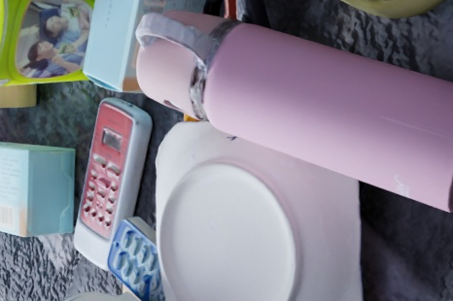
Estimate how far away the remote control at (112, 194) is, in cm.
71.6
